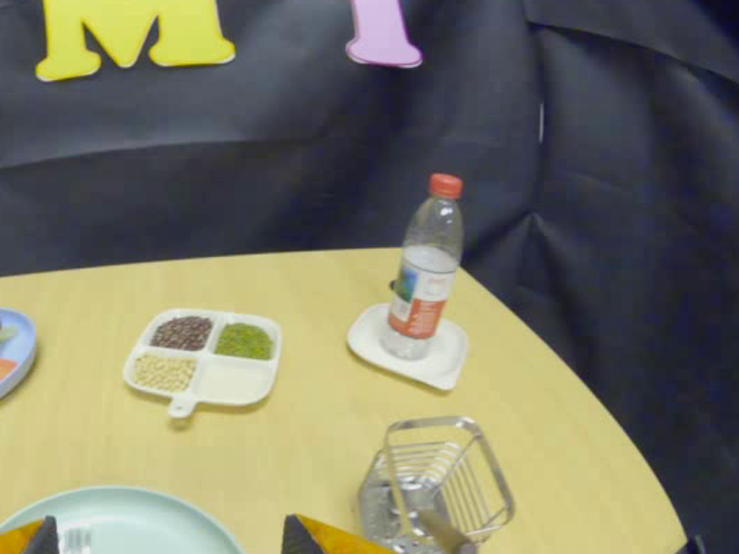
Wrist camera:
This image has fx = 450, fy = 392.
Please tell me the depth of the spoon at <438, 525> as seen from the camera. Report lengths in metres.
0.213
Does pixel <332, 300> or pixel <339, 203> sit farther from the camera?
pixel <339, 203>
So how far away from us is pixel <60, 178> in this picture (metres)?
0.637
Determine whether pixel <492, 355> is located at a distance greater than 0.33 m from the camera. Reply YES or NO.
YES
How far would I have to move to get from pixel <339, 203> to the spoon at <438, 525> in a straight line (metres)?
0.787
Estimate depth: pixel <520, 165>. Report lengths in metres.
0.974
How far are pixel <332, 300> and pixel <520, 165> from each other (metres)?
0.648
